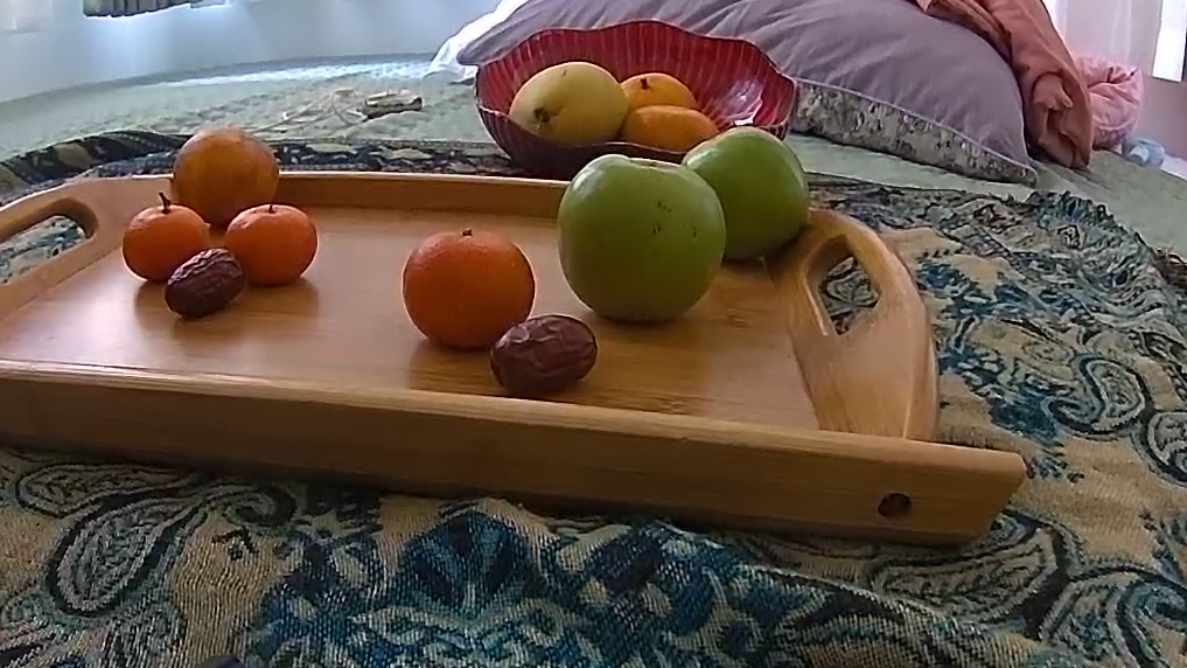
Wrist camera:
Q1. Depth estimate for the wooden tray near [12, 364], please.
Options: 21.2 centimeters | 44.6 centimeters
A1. 21.2 centimeters

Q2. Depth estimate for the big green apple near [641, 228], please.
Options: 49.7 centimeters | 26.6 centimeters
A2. 26.6 centimeters

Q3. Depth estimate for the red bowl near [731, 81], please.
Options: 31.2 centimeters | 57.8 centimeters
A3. 57.8 centimeters

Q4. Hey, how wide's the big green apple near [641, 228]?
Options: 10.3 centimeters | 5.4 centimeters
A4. 5.4 centimeters

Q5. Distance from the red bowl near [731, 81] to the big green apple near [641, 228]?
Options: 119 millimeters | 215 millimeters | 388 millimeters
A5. 388 millimeters

